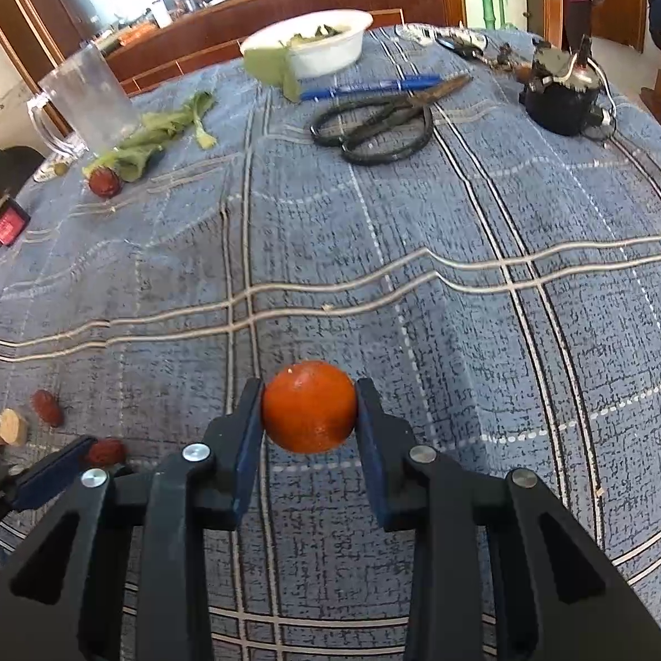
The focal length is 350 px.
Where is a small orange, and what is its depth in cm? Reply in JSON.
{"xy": [309, 404], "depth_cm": 10.1}
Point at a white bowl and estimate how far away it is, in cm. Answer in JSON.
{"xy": [324, 56], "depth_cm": 28.1}
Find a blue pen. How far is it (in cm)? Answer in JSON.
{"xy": [427, 79], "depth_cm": 25.6}
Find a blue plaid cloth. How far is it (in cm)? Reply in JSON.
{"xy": [551, 301], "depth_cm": 13.5}
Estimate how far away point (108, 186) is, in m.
0.286
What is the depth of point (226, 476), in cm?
7.2
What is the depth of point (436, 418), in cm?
12.3
